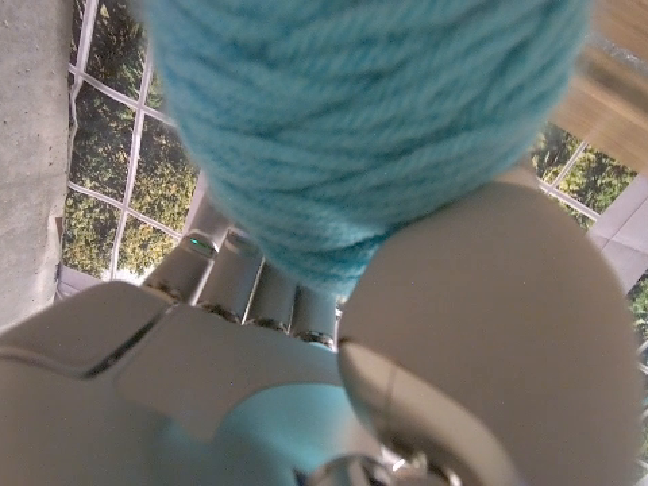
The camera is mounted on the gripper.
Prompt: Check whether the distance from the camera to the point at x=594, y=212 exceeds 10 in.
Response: yes

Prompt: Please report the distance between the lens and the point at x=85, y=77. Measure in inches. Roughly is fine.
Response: 20 in

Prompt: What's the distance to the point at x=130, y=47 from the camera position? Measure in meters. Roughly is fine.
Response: 0.50 m

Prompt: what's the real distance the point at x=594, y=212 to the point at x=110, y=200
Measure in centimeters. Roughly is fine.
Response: 95 cm

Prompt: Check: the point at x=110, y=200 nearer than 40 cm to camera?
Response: no

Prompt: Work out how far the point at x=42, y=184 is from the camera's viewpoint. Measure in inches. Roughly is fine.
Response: 24 in

